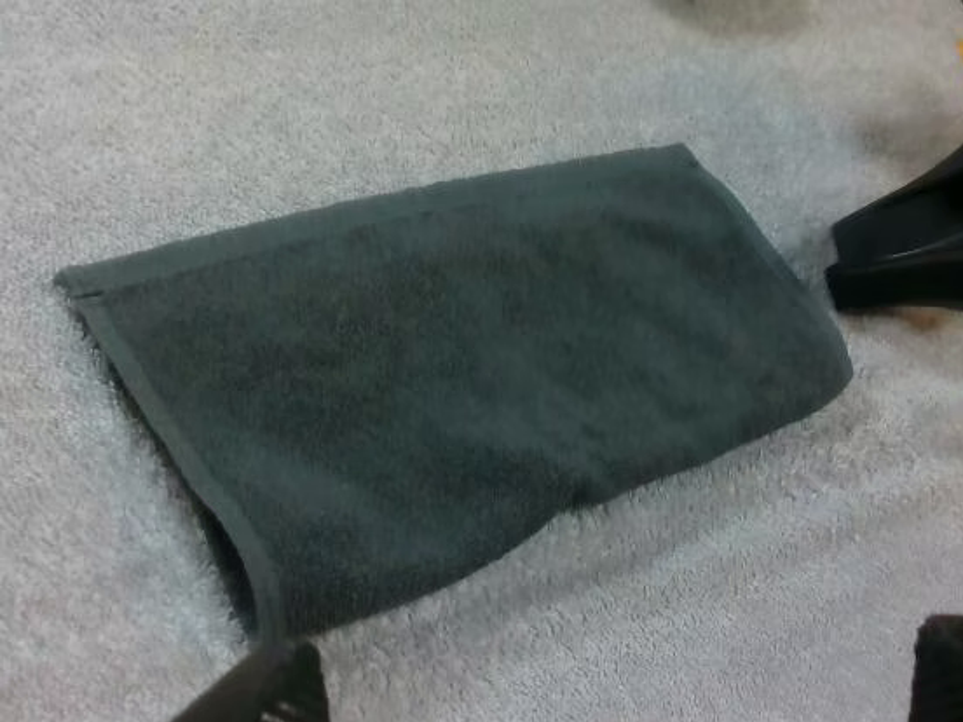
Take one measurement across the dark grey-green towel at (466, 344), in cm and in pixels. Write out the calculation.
True size: about 14.9 cm
Edge pixels: (395, 194), (549, 518)
Size in pixels = sqrt((549 - 395)^2 + (518 - 194)^2) = 359 px
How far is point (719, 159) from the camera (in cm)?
52.9
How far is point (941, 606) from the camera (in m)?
0.467
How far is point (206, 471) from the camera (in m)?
0.343
